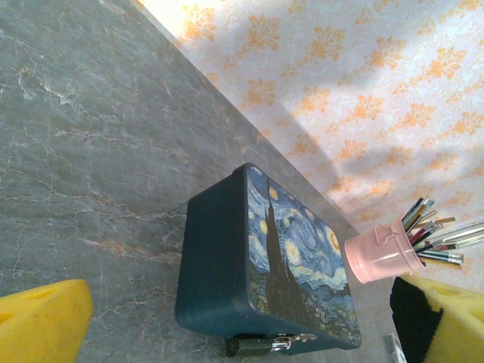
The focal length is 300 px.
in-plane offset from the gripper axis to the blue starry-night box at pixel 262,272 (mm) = right: 15, then down: 75
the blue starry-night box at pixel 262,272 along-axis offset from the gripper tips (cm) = 9.1
